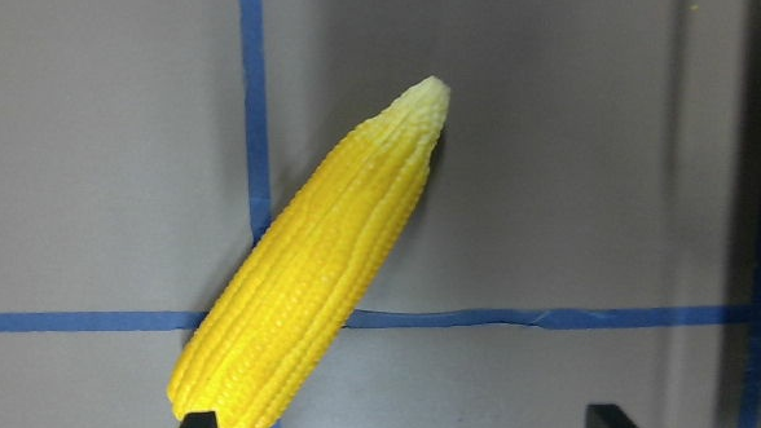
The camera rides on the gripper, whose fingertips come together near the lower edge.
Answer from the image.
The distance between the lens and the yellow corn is 0.244 m.
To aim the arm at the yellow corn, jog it 0.027 m left and 0.022 m up.
